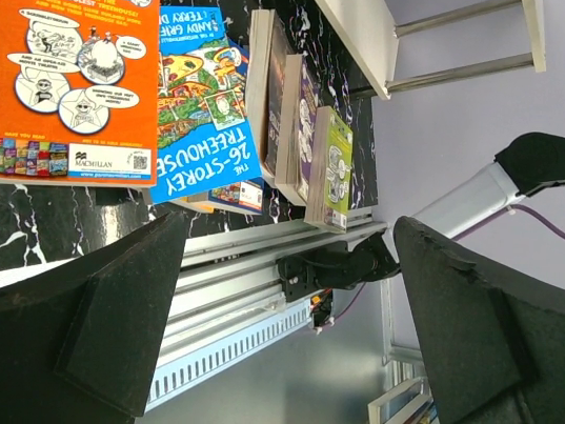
If the aim is to nudge the blue book at pixel (205,140) so it ends up further from the orange book at pixel (73,98), should the gripper contact the blue book at pixel (205,140) on its left or right side from the camera's perspective? Answer in JSON. -> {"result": "left"}
From the camera's view, is the claim 'the blue book at pixel (205,140) is not right of the orange book at pixel (73,98)' mistaken? Answer in JSON. -> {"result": "yes"}
